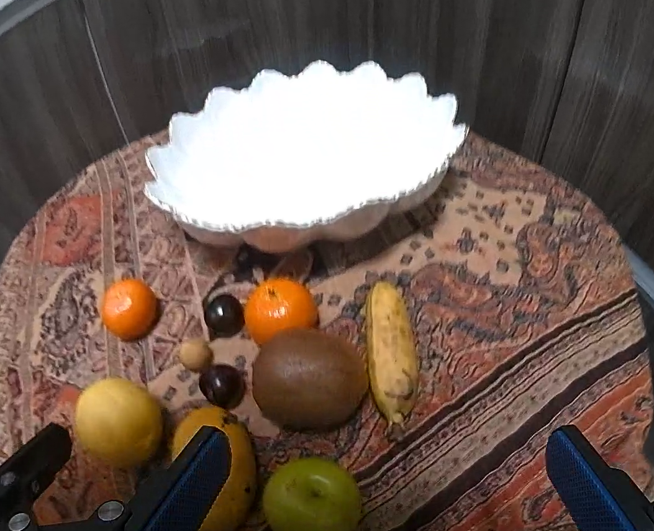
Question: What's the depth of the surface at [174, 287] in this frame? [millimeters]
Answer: roughly 298 mm

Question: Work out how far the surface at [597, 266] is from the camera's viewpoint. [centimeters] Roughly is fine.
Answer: roughly 26 cm

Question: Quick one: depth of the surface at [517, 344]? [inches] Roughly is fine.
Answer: roughly 9 in

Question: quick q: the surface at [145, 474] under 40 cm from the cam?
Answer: yep

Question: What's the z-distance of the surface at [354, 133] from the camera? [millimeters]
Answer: roughly 392 mm

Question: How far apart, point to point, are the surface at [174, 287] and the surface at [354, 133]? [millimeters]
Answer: roughly 237 mm

